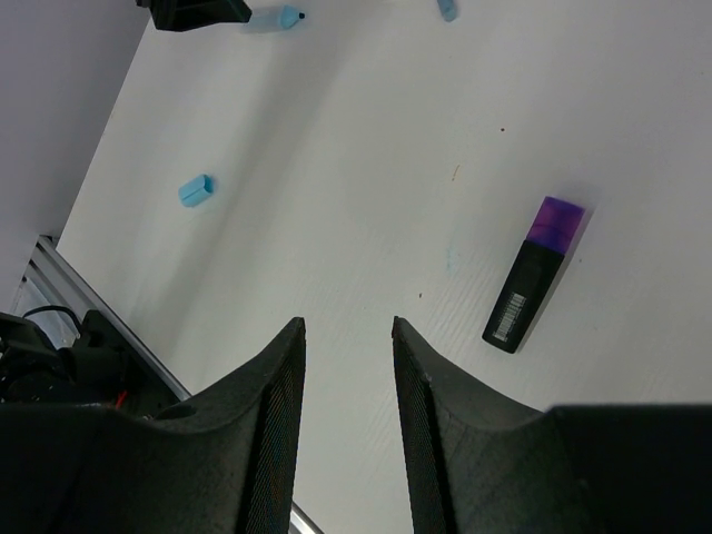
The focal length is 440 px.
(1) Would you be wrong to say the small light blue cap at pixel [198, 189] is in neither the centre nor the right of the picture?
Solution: no
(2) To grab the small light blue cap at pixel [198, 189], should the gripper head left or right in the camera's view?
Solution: left
